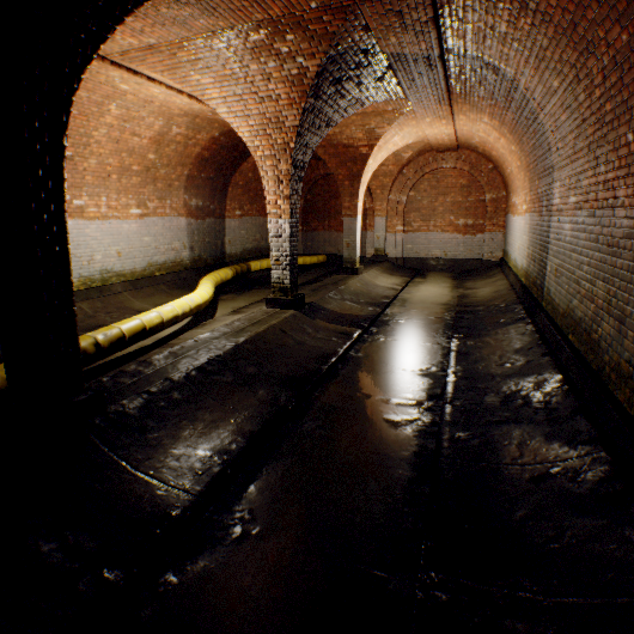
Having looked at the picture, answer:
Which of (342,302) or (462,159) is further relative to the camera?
(462,159)

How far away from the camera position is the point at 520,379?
493 cm

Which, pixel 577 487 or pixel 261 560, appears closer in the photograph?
pixel 261 560

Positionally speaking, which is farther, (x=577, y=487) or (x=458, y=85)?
(x=458, y=85)

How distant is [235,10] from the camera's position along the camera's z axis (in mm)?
4573

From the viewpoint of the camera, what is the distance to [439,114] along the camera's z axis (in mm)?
9126

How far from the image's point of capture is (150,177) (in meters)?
10.1

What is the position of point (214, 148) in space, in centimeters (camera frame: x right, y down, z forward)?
(-314, -517, 1145)

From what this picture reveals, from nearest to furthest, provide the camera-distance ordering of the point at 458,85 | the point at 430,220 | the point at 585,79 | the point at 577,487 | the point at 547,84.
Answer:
the point at 577,487 → the point at 585,79 → the point at 547,84 → the point at 458,85 → the point at 430,220

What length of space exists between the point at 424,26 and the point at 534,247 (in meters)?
5.08

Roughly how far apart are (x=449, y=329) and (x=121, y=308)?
7.53 meters

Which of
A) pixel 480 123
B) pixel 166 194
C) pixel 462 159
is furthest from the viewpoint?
pixel 462 159

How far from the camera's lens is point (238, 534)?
2.94 metres

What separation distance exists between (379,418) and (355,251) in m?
8.28

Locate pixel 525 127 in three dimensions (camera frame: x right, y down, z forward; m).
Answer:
(3.91, -3.56, 7.06)

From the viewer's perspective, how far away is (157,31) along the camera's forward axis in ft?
16.7

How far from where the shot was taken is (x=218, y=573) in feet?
8.62

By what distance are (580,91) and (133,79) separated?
685cm

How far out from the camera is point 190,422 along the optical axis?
13.3ft

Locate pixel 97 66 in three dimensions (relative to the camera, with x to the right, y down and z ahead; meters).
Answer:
(-3.56, -4.07, 5.95)

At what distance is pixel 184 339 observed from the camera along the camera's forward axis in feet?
22.8

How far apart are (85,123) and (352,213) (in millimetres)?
7289

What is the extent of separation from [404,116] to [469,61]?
3.59m
